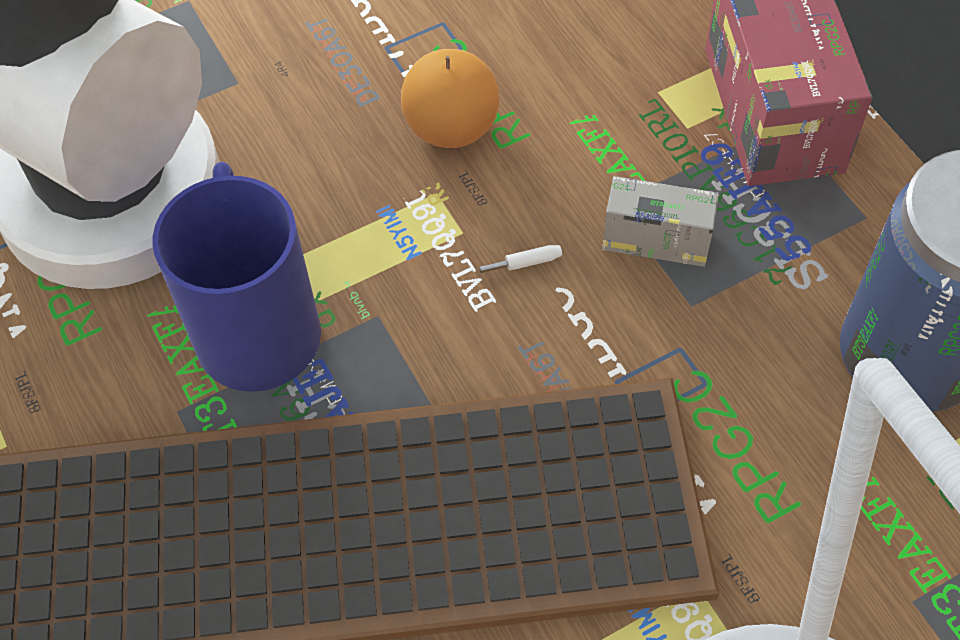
Operator: What is the depth value of the mug at (232, 252), in inches? No need to be exact. Spell it out.
Robot: Thirty-one inches.
Operator: Range to the box at (787, 86), in inches? No need to be exact. Spell it out.
Robot: Thirty-one inches.
Operator: I'd like to know the distance between the keyboard at (360, 523) and the mug at (232, 252). Answer in inches. No need to be exact. Spell it out.
Robot: Seven inches.
Operator: Q: distance between the box at (787, 86) and the spot at (438, 474), in inches? No need to be exact. Spell it out.
Robot: Twelve inches.
Operator: Let me know the depth of the keyboard at (360, 523). Answer in inches. No need to be exact. Spell it out.
Robot: Twenty-eight inches.
Operator: Estimate depth: the spot at (919, 547). Answer in inches. No need to be exact. Spell it out.
Robot: Twenty-eight inches.
